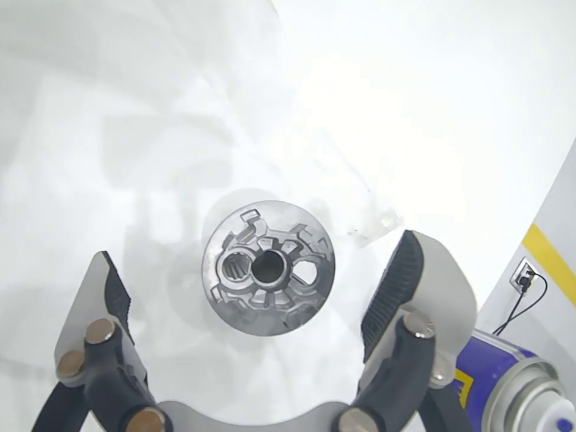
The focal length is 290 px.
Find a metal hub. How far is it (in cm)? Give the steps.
Position in the image: (268, 285)
Edge pixels: (268, 201), (268, 335)
Size in the image = 335 - 201 = 134 px
Real size ~ 5.7 cm
Distance = focal length * real size / size in the image = 290 * 5.7 / 134 = 12.3 cm
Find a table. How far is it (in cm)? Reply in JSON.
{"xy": [370, 56], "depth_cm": 17.9}
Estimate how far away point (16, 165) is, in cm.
14.9
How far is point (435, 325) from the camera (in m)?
0.077
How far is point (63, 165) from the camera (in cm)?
15.3
